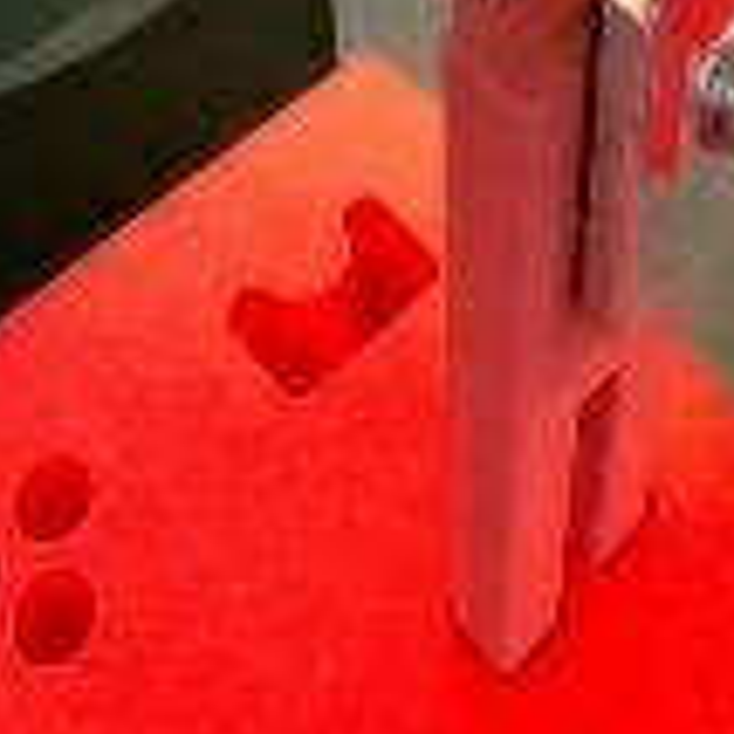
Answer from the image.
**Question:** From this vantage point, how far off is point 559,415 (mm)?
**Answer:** It's roughly 162 millimetres from the lens.

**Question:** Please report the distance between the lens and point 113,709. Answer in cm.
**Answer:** That's 19.3 centimetres.

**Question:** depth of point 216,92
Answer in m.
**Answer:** Roughly 0.299 metres from the viewpoint.

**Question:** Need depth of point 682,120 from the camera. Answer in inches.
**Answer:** I'd estimate 4.7 inches.

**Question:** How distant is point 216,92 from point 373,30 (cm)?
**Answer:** Somewhere around 7.6 centimetres.

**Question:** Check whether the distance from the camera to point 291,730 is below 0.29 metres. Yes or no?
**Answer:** yes

